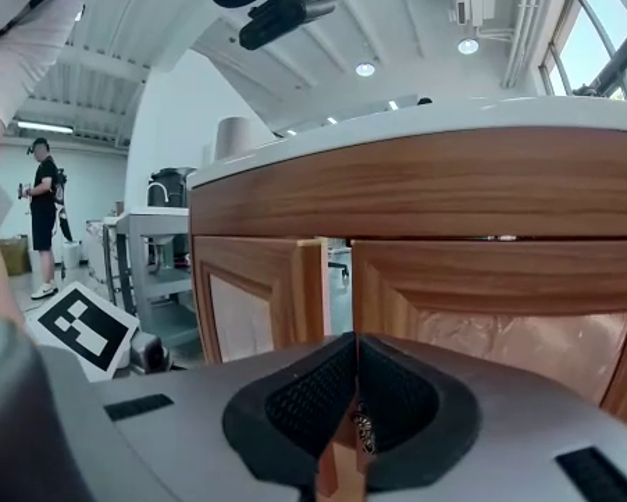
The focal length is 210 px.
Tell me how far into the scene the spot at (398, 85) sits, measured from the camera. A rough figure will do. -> About 4.7 metres.
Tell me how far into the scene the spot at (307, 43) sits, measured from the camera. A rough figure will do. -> About 4.3 metres.
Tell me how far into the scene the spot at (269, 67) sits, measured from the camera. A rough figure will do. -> About 5.2 metres.
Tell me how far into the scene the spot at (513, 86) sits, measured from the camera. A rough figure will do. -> About 3.0 metres.
